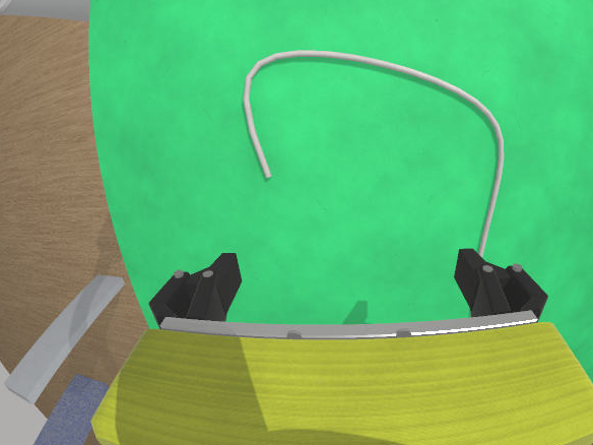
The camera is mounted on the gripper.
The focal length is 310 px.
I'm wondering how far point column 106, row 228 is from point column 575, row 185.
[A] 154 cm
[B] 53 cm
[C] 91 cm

A

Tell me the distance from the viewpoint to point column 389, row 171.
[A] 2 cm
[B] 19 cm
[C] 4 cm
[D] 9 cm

B

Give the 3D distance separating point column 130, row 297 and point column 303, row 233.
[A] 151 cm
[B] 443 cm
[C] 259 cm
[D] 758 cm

A

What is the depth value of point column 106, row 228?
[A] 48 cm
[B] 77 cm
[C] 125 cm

C

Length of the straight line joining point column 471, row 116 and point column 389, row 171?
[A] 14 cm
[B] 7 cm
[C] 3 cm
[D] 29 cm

B

